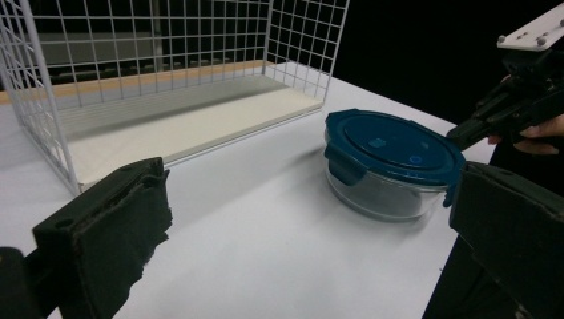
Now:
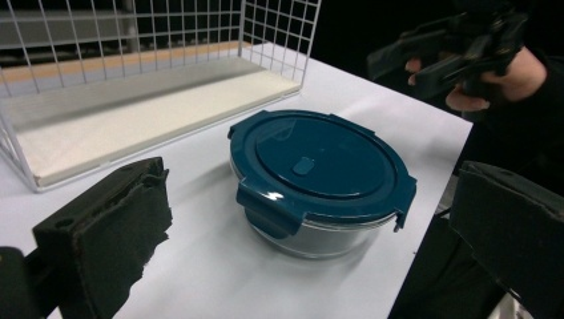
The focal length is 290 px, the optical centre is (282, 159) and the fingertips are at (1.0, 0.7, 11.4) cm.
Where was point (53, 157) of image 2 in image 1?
[96, 166]
